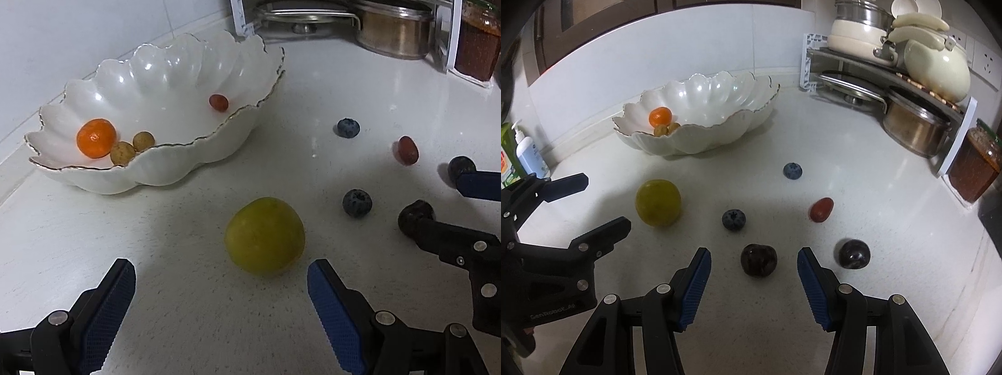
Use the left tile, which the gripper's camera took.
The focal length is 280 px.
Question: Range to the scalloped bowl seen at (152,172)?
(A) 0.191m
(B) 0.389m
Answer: (A) 0.191m

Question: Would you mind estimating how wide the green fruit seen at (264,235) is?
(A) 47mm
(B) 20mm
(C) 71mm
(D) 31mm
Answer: (A) 47mm

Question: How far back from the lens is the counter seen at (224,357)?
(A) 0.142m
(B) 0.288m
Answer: (A) 0.142m

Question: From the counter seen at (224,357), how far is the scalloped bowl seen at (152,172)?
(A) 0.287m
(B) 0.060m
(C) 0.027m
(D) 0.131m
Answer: (D) 0.131m

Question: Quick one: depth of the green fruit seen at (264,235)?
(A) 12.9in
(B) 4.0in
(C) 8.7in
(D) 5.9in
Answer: (D) 5.9in

